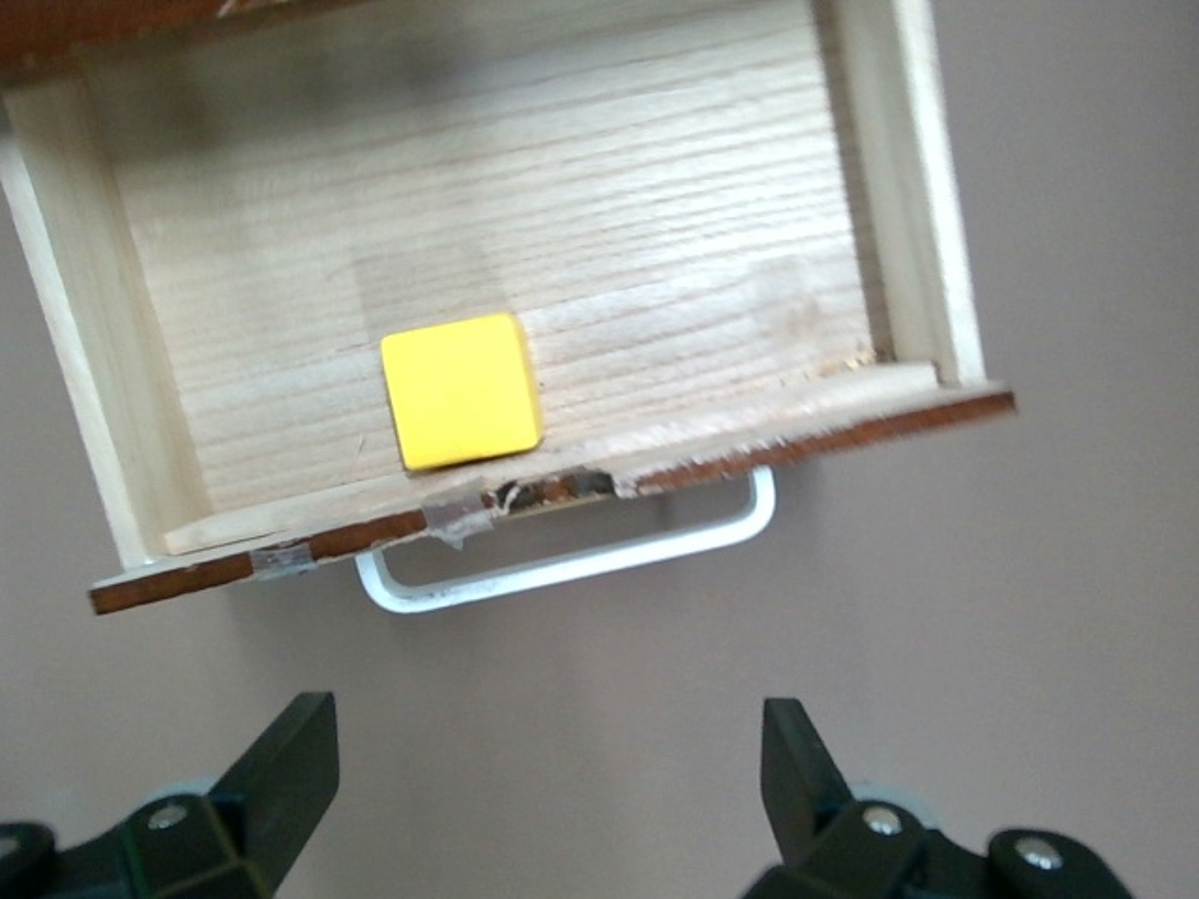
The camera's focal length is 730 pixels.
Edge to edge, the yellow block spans 51 mm.
